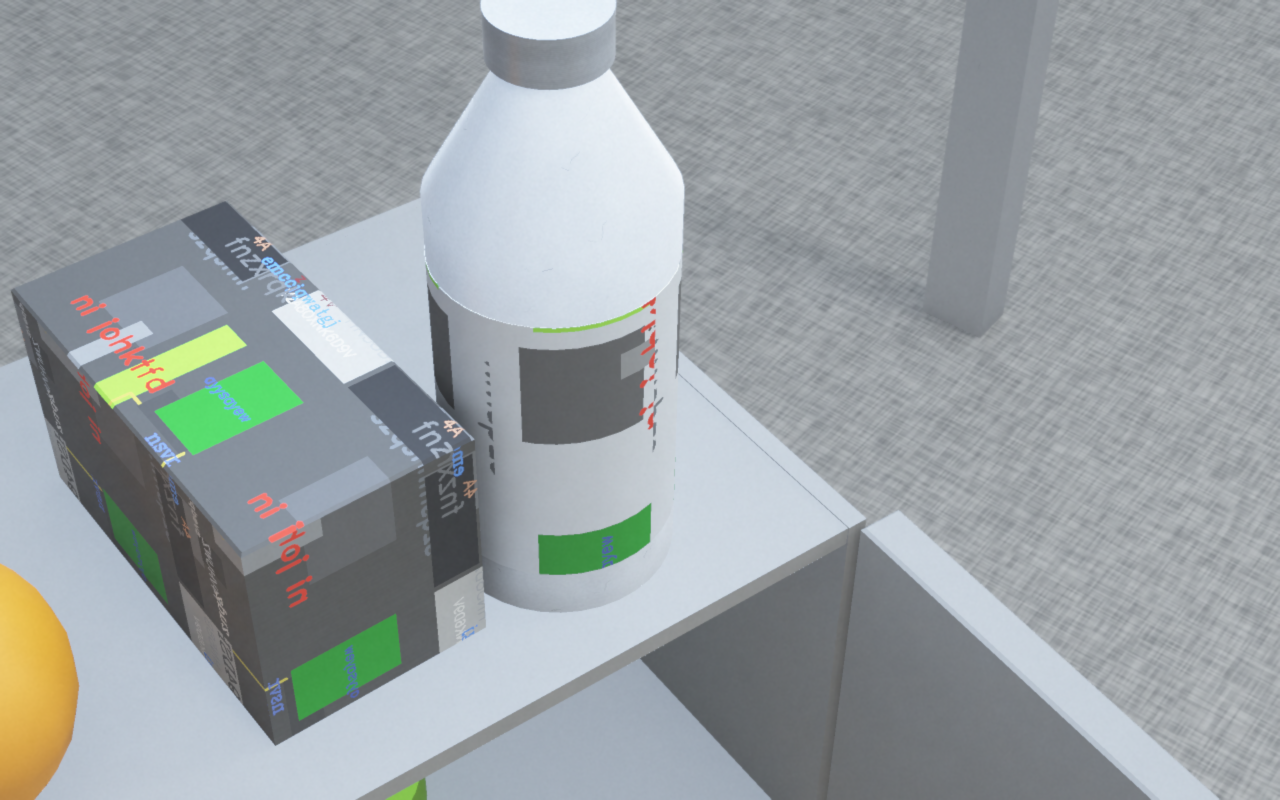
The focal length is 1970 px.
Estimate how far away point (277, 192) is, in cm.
264.1
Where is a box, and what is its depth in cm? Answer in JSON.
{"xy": [258, 464], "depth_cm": 46.8}
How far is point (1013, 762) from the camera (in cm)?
53.4
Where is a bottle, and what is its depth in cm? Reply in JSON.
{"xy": [558, 309], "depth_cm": 45.7}
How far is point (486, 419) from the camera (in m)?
0.486
